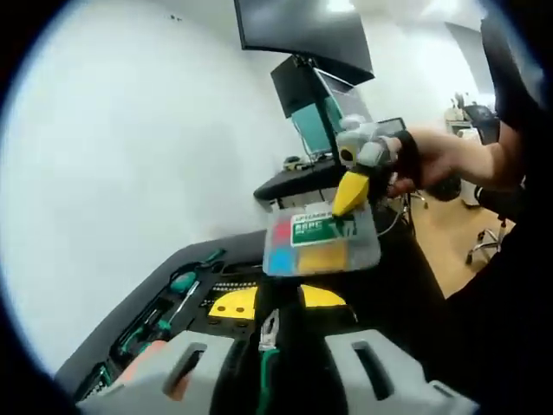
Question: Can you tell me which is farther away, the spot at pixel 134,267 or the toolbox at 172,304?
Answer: The spot at pixel 134,267 lies farther out.

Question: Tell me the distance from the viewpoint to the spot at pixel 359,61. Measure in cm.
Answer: 51.5 centimetres.

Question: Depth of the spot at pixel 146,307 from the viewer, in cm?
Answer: The spot at pixel 146,307 sits about 24.0 centimetres away.

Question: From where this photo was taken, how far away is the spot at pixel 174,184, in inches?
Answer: 25.4 inches, roughly.

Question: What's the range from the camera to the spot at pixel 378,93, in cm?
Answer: The camera is 171.3 centimetres from the spot at pixel 378,93.

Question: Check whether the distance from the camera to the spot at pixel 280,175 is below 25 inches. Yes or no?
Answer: no

